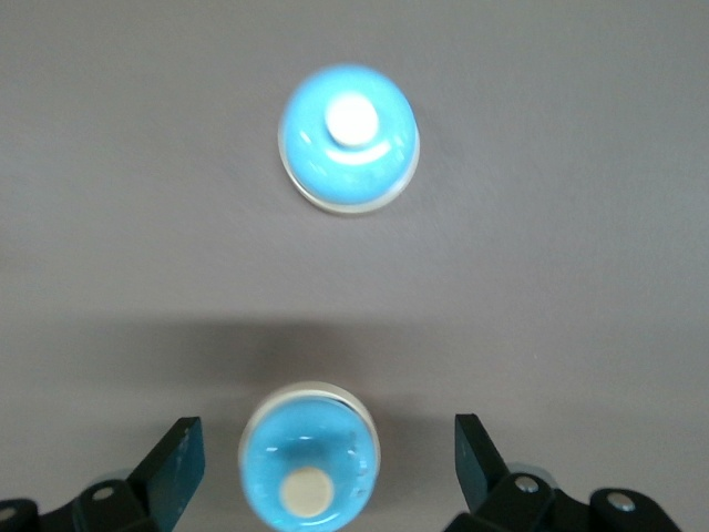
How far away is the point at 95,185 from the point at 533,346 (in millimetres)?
227

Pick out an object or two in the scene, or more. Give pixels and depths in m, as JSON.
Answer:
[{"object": "blue bell", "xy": [311, 467], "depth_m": 0.170}]

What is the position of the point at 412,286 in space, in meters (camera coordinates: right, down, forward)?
(0.027, 0.009, 0.211)

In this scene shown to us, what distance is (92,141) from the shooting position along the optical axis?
0.661 ft

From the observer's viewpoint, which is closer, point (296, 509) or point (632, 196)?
point (296, 509)

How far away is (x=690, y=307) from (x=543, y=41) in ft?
0.508

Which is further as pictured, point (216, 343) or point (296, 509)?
point (216, 343)

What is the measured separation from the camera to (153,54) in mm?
202

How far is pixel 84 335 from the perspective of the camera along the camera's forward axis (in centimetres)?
20.4

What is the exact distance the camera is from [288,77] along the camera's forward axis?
0.206 metres

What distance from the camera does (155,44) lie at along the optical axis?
0.663 ft

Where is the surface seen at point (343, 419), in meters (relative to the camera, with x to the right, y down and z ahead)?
(-0.006, 0.065, 0.184)

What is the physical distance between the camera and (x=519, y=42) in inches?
8.30

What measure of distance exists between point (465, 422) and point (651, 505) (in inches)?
2.13

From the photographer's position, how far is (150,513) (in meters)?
0.111

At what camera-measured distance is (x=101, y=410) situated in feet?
0.673

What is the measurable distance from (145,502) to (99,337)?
0.119m
